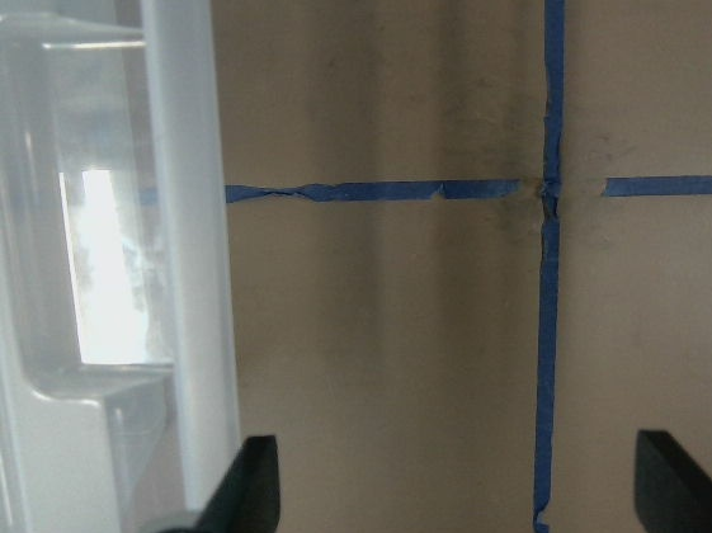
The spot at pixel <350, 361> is 0.00 meters above the table.
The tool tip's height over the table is 0.17 meters.
